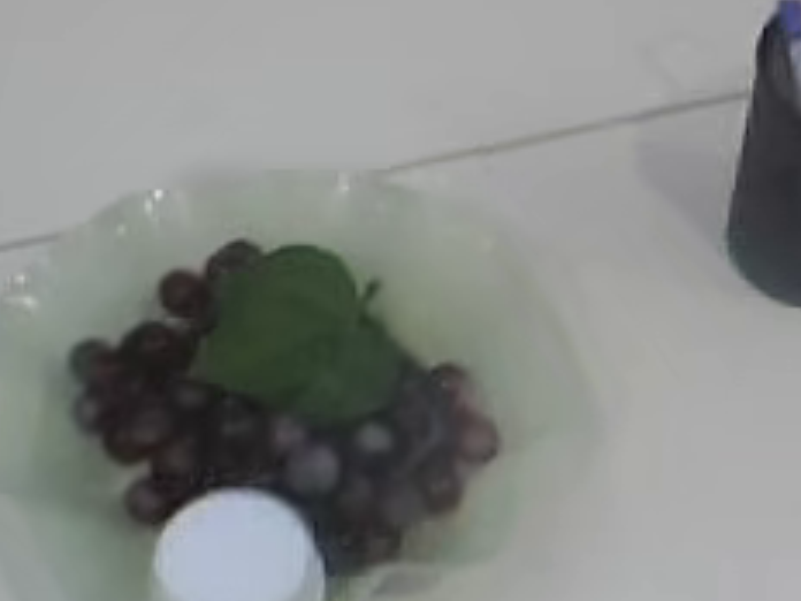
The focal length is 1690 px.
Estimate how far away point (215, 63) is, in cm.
80.0
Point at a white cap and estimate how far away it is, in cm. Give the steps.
Pixel: (243, 595)
Endpoints: (153, 578), (322, 578)
Apparent span = 322 − 153 = 169 px
Real span ≈ 4.0 cm
Distance = focal length × real span ÷ apparent span = 1690 × 4.0 ÷ 169 = 40.0 cm
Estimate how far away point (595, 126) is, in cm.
78.0
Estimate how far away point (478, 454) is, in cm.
63.6
